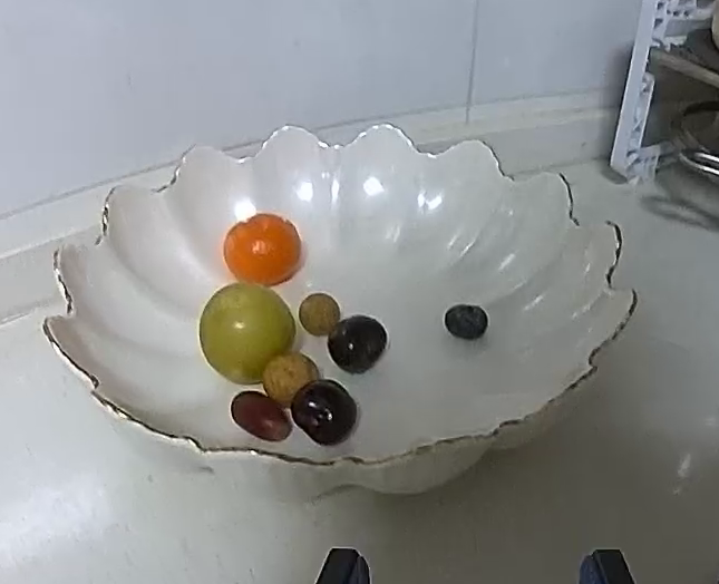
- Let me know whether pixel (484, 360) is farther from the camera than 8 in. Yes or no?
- Yes
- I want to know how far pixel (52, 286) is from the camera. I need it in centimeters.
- 42.0 cm
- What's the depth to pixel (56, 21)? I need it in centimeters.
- 35.1 cm
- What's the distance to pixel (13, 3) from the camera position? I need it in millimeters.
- 333 mm
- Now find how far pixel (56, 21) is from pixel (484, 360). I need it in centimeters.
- 31.2 cm
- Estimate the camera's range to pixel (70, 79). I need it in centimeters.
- 37.4 cm
